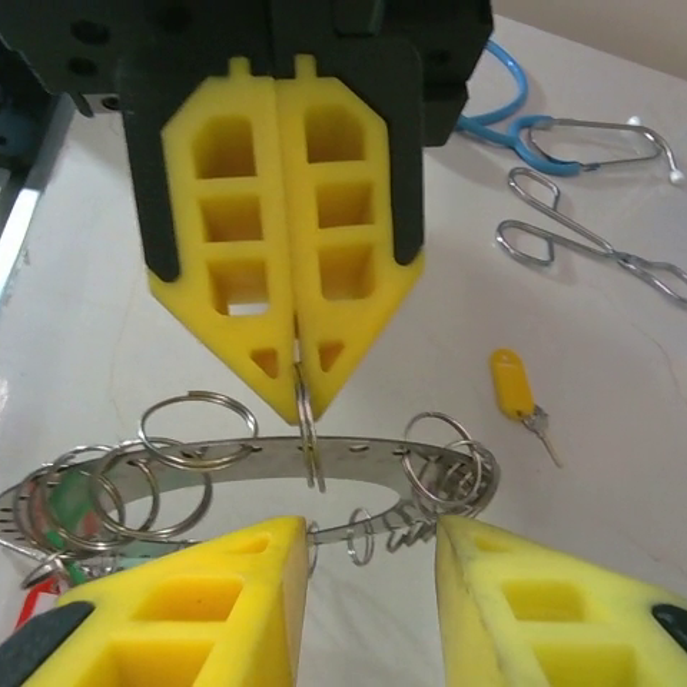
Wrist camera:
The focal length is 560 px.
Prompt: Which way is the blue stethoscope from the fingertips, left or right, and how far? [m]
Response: 0.122 meters to the right

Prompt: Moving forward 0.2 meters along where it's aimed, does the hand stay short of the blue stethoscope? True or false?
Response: true

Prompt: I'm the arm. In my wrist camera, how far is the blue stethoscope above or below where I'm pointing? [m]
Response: 0.014 meters up

